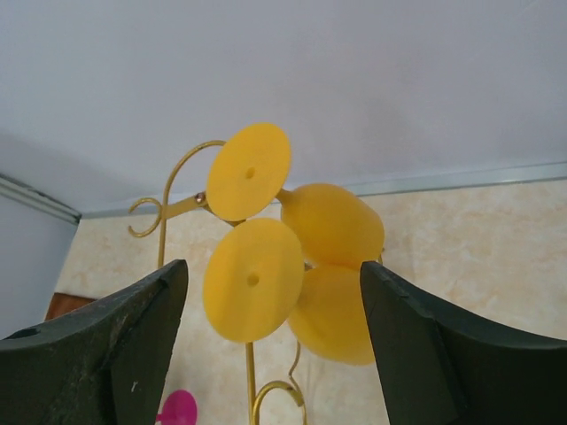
The distance of the surface at (356, 390) from the surface at (127, 242) is about 23.3 inches.
The distance of the surface at (407, 108) from the surface at (89, 57) is about 16.1 inches.
The distance of the surface at (282, 349) from the surface at (407, 254) is about 9.5 inches.
Of the surface at (262, 228) and the surface at (127, 242), the shallower in depth is the surface at (262, 228).
